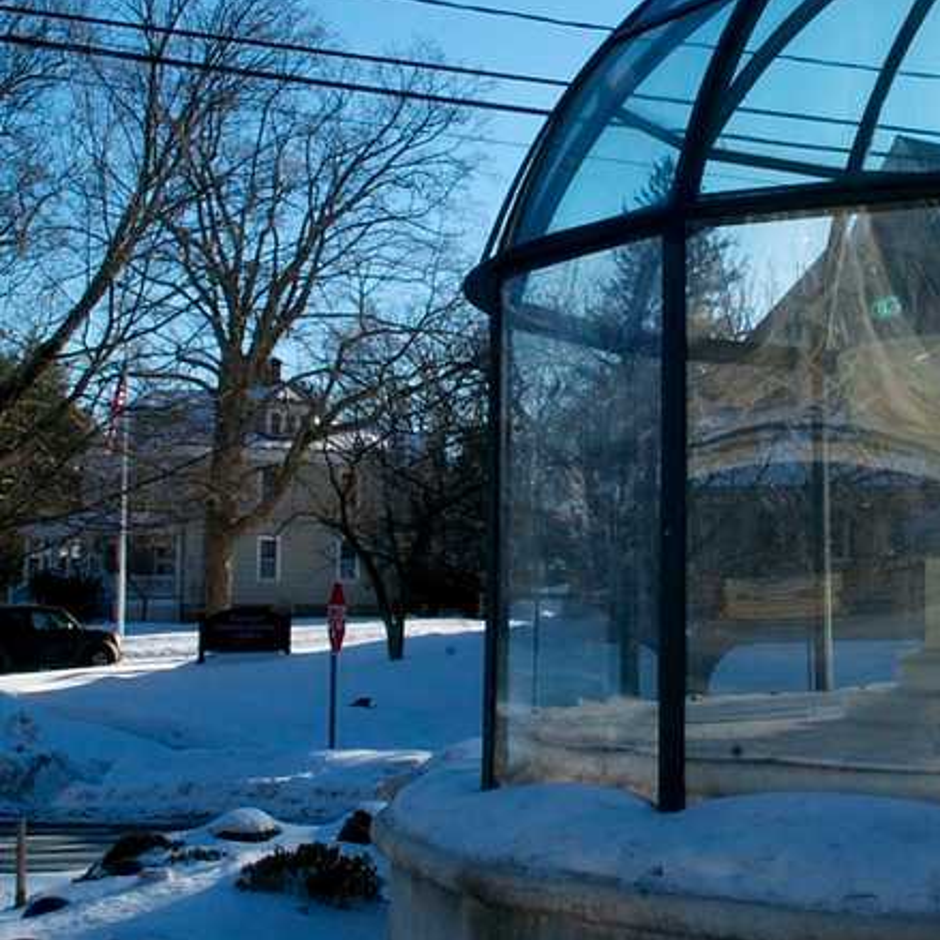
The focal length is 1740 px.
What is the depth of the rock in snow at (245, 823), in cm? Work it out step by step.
Edges: (208, 829), (282, 828)
True size ~ 40.2 cm
Apparent size = sqrt((282 - 208)**2 + (829 - 828)**2) = 74 px
Depth = focal length * true size / apparent size = 1740 * 40.2 / 74 = 945.2 cm
